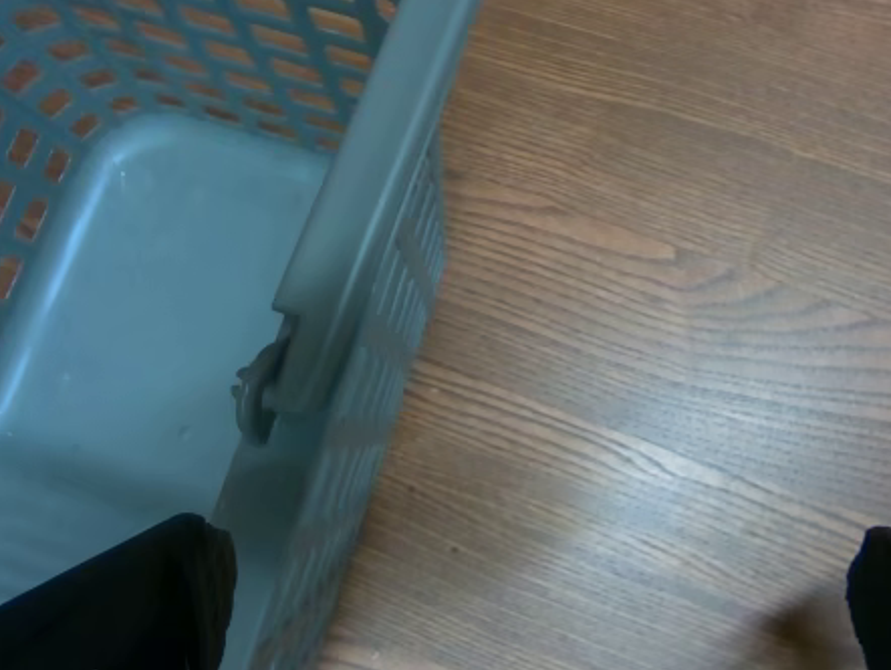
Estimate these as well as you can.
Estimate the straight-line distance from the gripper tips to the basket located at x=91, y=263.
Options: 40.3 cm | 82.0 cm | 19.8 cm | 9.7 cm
40.3 cm
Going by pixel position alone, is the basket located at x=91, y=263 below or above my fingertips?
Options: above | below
above
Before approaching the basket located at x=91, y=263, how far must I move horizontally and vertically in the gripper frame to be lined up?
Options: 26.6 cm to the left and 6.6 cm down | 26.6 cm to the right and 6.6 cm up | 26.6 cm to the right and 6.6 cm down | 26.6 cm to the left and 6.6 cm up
26.6 cm to the left and 6.6 cm down
